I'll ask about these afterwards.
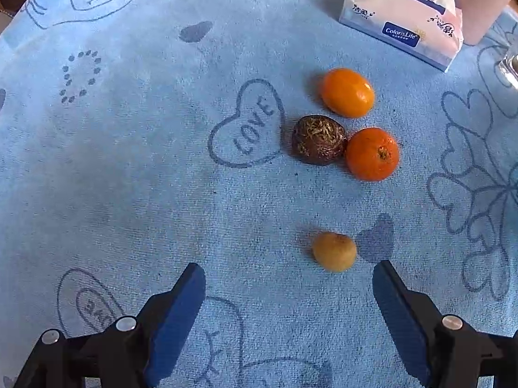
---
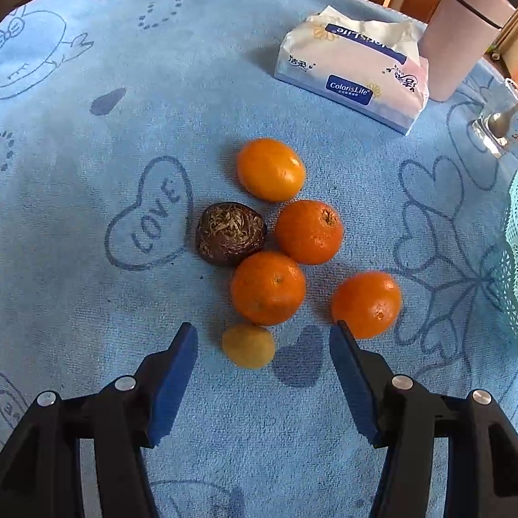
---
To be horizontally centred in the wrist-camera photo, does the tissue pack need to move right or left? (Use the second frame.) left
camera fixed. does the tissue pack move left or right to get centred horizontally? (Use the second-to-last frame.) left
